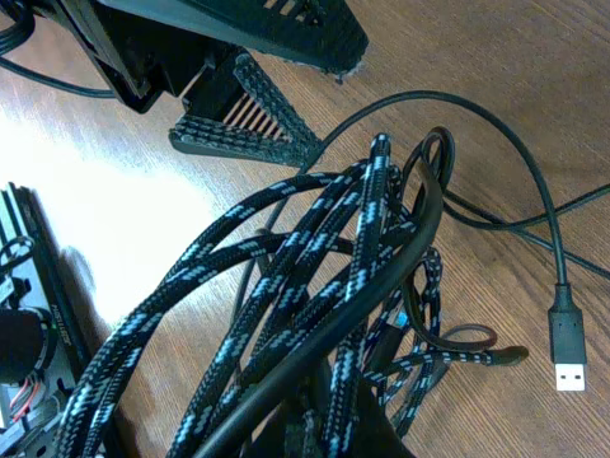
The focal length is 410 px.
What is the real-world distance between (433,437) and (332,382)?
23.0 cm

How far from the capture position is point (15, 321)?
36.2 cm

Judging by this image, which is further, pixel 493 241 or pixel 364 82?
pixel 364 82

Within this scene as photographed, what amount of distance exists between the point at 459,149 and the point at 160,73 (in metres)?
0.22

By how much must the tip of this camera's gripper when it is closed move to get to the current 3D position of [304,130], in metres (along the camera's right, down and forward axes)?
(-0.007, -0.088, 0.131)

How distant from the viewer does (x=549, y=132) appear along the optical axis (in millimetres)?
287

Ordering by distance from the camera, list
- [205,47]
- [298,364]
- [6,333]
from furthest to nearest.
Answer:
1. [6,333]
2. [205,47]
3. [298,364]

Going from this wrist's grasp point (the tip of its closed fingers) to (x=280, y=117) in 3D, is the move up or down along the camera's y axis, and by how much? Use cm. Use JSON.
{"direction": "up", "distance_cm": 9.5}

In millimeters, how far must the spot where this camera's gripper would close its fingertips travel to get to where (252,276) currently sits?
263

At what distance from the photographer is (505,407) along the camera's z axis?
0.833ft

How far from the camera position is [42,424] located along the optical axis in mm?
349

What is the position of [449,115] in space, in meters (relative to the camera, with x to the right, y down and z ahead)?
(0.116, -0.091, 0.321)

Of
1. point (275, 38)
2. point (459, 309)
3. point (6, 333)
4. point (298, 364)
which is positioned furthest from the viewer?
point (6, 333)

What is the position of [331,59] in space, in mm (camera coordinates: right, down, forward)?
(8, -54, 130)

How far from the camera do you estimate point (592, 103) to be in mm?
280

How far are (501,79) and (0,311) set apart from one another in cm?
45.1

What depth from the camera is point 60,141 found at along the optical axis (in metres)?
0.51

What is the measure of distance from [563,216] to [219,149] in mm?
229

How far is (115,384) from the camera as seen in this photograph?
98 millimetres

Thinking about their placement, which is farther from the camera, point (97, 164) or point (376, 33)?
point (97, 164)

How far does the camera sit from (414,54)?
1.143ft

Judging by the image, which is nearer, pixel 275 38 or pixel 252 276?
pixel 275 38

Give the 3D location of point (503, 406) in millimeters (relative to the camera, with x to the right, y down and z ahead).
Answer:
(128, 114, 254)

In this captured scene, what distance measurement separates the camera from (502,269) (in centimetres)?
27.6

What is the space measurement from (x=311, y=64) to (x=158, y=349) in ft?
1.04

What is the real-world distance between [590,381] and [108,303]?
400 mm

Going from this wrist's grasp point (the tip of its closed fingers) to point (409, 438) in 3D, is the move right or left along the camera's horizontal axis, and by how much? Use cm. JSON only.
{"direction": "right", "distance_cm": 6.4}
